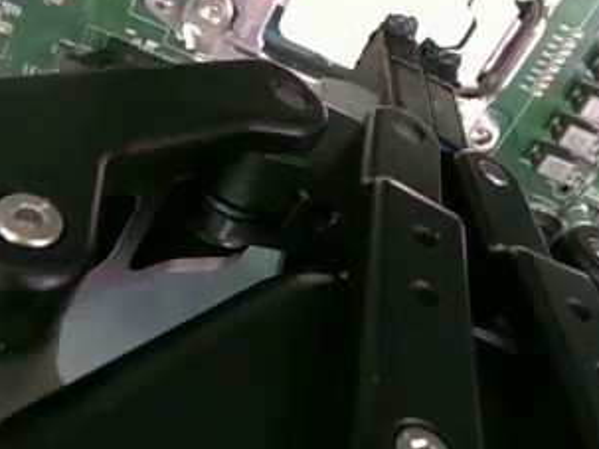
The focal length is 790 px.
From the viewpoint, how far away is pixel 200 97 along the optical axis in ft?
0.33

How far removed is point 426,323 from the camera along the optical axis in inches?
3.09

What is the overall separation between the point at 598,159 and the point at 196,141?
0.523 feet

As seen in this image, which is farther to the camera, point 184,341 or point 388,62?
point 388,62

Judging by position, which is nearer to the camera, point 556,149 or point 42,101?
point 42,101

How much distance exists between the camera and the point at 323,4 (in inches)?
7.37

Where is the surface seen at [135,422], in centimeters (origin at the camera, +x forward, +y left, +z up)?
(6.6, 1.3, -1.6)

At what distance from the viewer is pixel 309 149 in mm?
112

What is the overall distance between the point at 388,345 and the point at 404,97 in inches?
2.70

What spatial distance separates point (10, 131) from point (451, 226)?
0.05 m

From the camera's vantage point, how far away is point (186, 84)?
102 millimetres

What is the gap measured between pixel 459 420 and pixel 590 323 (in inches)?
1.15

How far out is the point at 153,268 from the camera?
4.06 inches

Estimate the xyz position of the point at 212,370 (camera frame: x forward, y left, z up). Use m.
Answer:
(0.073, 0.008, -0.013)

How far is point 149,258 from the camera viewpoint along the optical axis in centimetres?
10.2

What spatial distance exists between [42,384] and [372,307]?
0.03 meters

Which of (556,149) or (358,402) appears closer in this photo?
(358,402)

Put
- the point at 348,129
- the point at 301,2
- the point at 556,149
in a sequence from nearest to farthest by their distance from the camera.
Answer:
the point at 348,129 → the point at 301,2 → the point at 556,149

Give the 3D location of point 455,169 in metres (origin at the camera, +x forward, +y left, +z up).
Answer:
(0.122, -0.024, 0.009)

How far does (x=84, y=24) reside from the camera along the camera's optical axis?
20.2cm

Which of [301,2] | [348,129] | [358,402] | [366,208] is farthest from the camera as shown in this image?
[301,2]

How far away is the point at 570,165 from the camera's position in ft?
0.71

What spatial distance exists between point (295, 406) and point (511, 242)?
46 millimetres
